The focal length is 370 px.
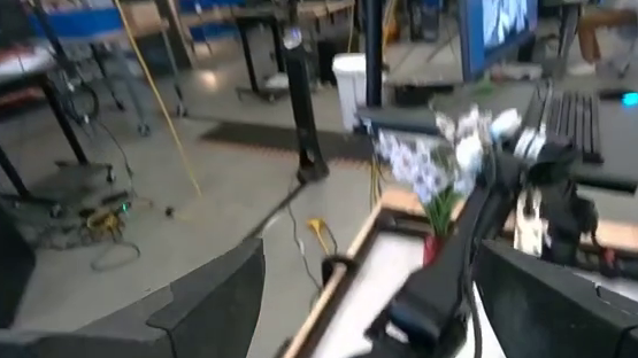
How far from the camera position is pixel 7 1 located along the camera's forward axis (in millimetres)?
2478

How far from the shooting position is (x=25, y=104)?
4.477m

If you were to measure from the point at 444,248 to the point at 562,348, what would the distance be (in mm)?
343

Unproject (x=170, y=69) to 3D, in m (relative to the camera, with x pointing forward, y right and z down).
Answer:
(4.132, -1.600, -1.186)

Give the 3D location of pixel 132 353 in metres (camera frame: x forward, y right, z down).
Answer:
(0.050, -0.025, 0.023)

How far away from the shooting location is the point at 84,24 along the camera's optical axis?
3.365 metres

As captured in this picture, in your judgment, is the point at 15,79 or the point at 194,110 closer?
the point at 15,79

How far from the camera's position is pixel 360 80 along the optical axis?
3.051 metres

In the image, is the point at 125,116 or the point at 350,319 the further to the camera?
the point at 125,116

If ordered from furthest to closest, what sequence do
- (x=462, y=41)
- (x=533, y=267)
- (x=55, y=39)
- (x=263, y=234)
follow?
(x=55, y=39), (x=263, y=234), (x=462, y=41), (x=533, y=267)

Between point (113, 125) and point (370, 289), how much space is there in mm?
4257

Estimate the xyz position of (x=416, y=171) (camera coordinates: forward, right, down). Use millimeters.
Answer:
(481, 128, -10)

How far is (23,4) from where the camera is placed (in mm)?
2542

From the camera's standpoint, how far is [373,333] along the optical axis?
379 millimetres

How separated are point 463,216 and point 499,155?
81mm

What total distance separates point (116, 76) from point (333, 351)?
4.726 m

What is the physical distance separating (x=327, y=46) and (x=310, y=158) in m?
2.122

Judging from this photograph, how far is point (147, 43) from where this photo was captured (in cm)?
401.4

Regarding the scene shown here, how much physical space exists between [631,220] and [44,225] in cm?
362.4

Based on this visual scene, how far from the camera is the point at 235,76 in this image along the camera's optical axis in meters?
5.279

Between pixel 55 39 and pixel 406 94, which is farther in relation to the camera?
pixel 55 39

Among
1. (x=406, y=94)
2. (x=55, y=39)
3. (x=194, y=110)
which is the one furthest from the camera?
(x=194, y=110)

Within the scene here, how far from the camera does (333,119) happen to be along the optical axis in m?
3.621
